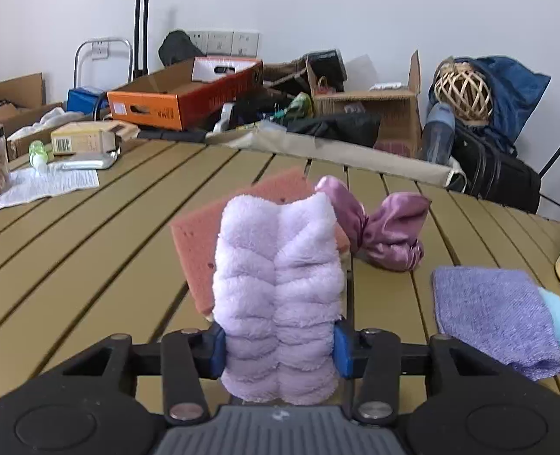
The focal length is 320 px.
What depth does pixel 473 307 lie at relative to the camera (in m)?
0.213

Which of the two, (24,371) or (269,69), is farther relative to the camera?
(269,69)

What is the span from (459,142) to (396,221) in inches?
19.38

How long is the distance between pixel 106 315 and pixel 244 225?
0.134 metres

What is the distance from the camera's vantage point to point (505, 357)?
14.7 centimetres

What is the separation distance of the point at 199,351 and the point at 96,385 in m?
0.040

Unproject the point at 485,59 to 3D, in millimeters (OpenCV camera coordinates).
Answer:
(626, -521, 743)

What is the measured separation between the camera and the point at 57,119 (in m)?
0.757

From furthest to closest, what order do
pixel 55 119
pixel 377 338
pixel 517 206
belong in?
pixel 55 119, pixel 517 206, pixel 377 338

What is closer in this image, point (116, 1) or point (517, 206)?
point (517, 206)

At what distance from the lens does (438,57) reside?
2.840 ft

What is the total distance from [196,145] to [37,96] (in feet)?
3.866

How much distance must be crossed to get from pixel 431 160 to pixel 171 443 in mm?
662

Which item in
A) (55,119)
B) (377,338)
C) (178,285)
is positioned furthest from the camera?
(55,119)

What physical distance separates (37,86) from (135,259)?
1.423 m

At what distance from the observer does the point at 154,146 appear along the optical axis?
1.741 ft

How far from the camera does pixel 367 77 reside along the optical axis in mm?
838

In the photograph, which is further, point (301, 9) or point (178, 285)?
point (301, 9)

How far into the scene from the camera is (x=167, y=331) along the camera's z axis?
19.1cm

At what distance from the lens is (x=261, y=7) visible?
0.887m

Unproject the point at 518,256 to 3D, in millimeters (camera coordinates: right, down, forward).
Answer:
(302, 35, 326)

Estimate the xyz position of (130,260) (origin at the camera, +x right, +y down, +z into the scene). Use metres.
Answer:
(-0.127, 0.028, 0.254)

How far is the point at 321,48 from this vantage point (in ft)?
3.051
